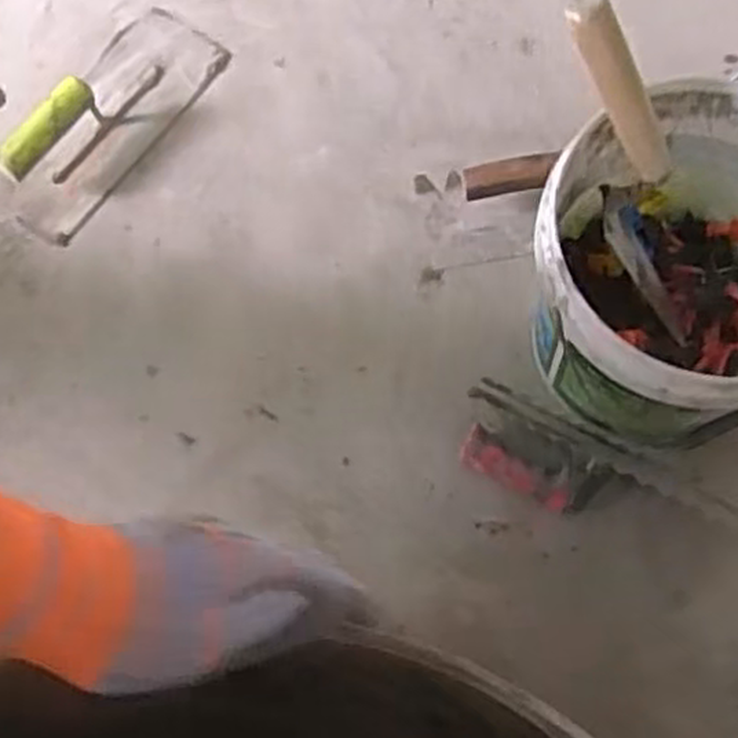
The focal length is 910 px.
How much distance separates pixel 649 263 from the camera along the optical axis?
30.94 inches

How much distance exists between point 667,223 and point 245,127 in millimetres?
448

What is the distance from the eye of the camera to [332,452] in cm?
86.5

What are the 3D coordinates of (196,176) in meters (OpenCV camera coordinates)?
(-0.174, -0.195, 0.965)

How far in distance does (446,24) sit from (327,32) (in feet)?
0.424

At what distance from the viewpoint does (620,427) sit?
0.810 meters

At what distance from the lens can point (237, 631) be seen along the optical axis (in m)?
0.344

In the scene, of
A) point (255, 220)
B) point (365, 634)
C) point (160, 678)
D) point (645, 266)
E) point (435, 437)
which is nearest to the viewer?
point (160, 678)

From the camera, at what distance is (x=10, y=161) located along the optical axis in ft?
2.949

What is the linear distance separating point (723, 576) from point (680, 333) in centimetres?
22.6

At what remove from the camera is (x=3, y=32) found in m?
1.023

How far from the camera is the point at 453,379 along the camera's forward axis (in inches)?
34.03

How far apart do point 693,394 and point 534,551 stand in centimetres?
25.3

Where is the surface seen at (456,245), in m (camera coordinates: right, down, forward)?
(0.090, -0.123, 0.919)

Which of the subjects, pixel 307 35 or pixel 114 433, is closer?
pixel 114 433

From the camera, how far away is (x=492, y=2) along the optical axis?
3.320ft

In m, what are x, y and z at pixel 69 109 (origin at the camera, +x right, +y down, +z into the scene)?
(-0.281, -0.244, 0.908)

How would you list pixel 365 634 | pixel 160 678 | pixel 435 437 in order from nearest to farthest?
pixel 160 678
pixel 365 634
pixel 435 437

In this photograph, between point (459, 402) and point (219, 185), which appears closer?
point (459, 402)

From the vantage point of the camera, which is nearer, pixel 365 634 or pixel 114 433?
pixel 365 634

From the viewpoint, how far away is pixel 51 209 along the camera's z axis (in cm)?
95.3

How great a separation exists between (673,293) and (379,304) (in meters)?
0.283

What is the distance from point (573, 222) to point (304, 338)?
281mm
